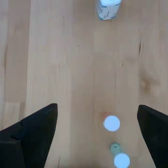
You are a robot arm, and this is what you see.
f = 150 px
Left or right of the claw is the tiny white-capped bottle at <111, 123>?
Options: right | left
Answer: right
What's the along-axis gap between the gripper tips and the tiny white-capped bottle at <111, 123>?
Options: 0.12 m | 0.06 m | 0.03 m | 0.26 m
Answer: 0.12 m
Tell me the up/down offset of the tiny white-capped bottle at <111, 123> relative to the end effector's line of sight in the wrist image.
Options: up: 0.09 m | down: 0.09 m
Answer: down: 0.09 m
